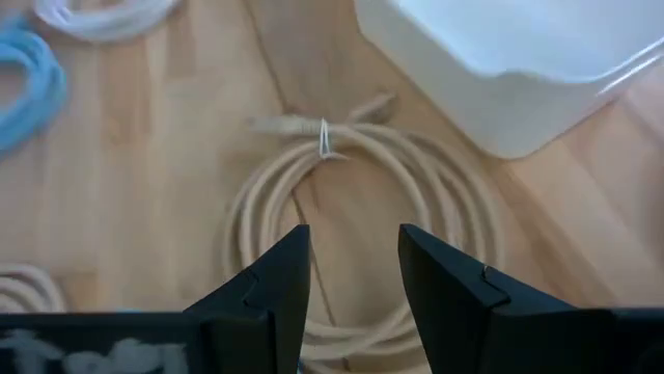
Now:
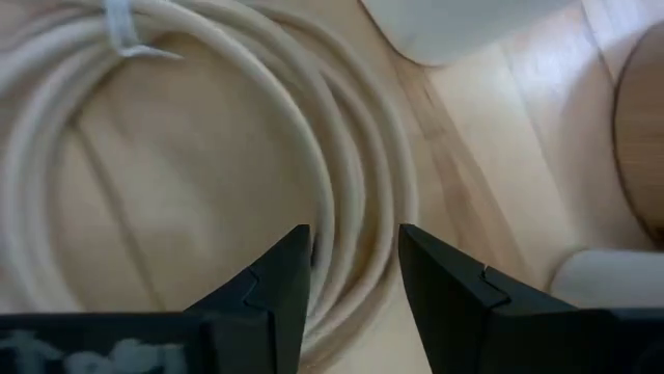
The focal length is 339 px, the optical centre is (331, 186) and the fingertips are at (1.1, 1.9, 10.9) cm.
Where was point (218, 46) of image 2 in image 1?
[371, 149]
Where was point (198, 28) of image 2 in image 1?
[362, 141]
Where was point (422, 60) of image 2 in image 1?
[502, 155]
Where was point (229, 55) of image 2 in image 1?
[376, 153]
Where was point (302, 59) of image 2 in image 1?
[421, 158]
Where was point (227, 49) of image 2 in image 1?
[376, 150]
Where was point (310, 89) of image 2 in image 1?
[425, 176]
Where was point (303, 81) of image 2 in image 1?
[421, 170]
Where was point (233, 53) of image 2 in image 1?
[378, 152]
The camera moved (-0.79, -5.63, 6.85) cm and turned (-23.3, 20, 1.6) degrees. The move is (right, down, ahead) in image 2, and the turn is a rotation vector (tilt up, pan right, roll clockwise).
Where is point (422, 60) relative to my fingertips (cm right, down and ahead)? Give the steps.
Match in image 1: (502, 155)
Lens distortion: small
Without the rotation = (502, 155) rotated by (23.3, -20, -1.6) degrees = (379, 9)
Shift in y = 9 - 60 = -51 px
Pixels from centre = 9 - 186 = -177 px
Depth = (focal length * move down - pixels from centre * move ahead) / shift = (339 * (-5.63) - (-177) * 6.85) / (-51) = (-1908.57 - (-1212.45)) / (-51) = -696.12 / (-51) = 13.6 cm
Right of the camera = (x - centre x) * depth / focal length = (422 - 331) * 13.6 / 339 = 3.7 cm
Down from the camera = (y - centre y) * depth / focal length = (60 - 186) * 13.6 / 339 = -5.1 cm
Offset = (right, down, depth) - fingertips = (3.7, -5.1, 13.6) - (1.1, 1.9, 10.9) = (2.6, -7.0, 2.7) cm
If I closed now, would that point be between the fingertips? no
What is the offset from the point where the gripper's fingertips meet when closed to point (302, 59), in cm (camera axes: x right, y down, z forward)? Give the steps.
Match in image 1: (421, 158)
Lens distortion: small
Without the rotation = (421, 158) rotated by (23.3, -20, -1.6) degrees = (299, 7)
Shift in y = 7 - 59 = -52 px
Pixels from centre = 7 - 186 = -179 px
Depth = (focal length * move down - pixels from centre * move ahead) / shift = (339 * (-5.63) - (-179) * 6.85) / (-52) = (-1908.57 - (-1226.15)) / (-52) = -682.42 / (-52) = 13.1 cm
Right of the camera = (x - centre x) * depth / focal length = (302 - 331) * 13.1 / 339 = -1.1 cm
Down from the camera = (y - centre y) * depth / focal length = (59 - 186) * 13.1 / 339 = -4.9 cm
Offset = (right, down, depth) - fingertips = (-1.1, -4.9, 13.1) - (1.1, 1.9, 10.9) = (-2.2, -6.8, 2.2) cm
If I closed now, would that point be between the fingertips? no
